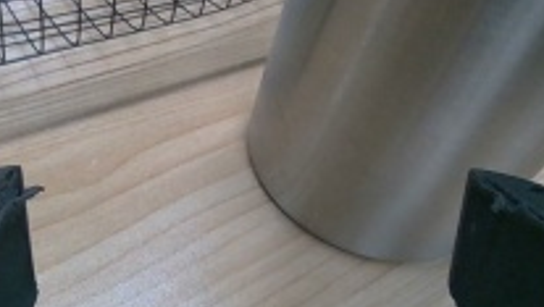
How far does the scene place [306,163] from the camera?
165 mm

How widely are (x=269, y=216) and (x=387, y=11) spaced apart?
3.01 inches

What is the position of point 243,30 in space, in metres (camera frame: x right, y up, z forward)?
(-0.013, 0.051, 0.244)

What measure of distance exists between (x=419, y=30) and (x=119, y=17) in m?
0.143

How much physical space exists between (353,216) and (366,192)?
0.035 feet

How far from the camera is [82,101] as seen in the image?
7.72 inches

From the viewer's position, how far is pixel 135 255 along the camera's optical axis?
0.160 m

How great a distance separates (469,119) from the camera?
0.137 m

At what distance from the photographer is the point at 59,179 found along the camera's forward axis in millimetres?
172

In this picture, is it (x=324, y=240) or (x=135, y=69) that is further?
(x=135, y=69)

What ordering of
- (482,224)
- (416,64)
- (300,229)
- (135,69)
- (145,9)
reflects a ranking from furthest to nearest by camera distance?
(145,9), (135,69), (300,229), (416,64), (482,224)

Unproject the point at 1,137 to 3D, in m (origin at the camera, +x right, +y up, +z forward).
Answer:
(-0.087, 0.005, 0.177)

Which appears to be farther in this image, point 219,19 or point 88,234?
point 219,19

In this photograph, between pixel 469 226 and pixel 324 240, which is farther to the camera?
pixel 324 240

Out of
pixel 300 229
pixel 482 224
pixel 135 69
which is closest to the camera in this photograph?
pixel 482 224

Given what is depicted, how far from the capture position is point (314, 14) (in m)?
0.146

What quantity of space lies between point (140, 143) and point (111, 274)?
5.1 cm

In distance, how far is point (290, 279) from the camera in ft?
0.548

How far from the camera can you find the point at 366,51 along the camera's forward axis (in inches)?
5.37

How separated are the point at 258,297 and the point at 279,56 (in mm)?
69

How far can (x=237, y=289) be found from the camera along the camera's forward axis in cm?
16.0

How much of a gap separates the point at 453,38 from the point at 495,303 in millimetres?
56

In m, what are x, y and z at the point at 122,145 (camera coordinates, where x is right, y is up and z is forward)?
(-0.050, 0.003, 0.187)
